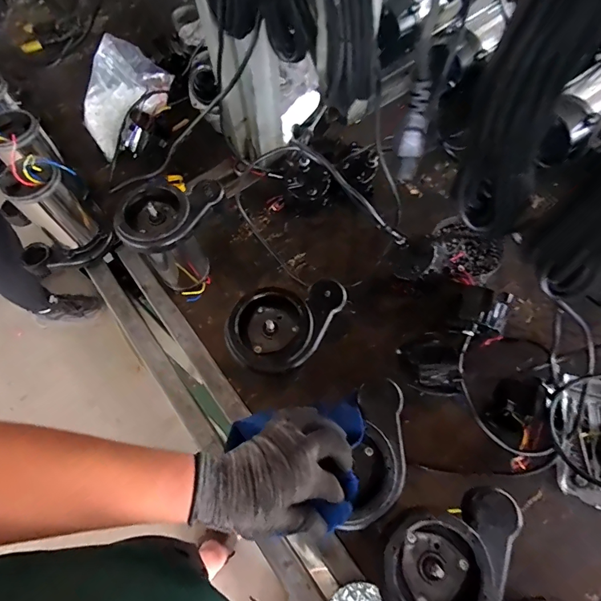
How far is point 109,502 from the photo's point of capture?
1.189ft

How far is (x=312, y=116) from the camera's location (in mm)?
868

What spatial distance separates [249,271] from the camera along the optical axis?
0.774 meters

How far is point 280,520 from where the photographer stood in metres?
0.393

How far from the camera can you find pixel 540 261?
1.130ft

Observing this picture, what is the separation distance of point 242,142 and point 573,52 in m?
0.670

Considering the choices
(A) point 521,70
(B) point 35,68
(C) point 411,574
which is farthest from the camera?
(B) point 35,68

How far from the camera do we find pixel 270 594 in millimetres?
1193

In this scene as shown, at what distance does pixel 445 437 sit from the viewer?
626 millimetres

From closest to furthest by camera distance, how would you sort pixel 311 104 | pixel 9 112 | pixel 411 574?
pixel 411 574 < pixel 9 112 < pixel 311 104

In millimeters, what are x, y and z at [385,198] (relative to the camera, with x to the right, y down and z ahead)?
(175, -210, 822)

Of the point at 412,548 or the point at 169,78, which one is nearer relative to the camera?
the point at 412,548

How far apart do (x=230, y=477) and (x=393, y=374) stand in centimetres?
34.9

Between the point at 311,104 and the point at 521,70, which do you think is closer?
the point at 521,70

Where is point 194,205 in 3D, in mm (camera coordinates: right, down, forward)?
(-162, -146, 610)

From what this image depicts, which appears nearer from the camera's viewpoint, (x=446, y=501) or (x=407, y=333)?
(x=446, y=501)

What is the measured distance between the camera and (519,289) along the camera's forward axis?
0.741m

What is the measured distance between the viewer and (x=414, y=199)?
836 millimetres

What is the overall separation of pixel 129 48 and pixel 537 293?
95.2 cm

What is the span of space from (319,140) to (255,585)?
4.178 ft

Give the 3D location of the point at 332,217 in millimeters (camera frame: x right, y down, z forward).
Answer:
(65, -166, 798)

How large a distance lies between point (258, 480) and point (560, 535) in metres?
0.487

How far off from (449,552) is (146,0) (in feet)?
4.227
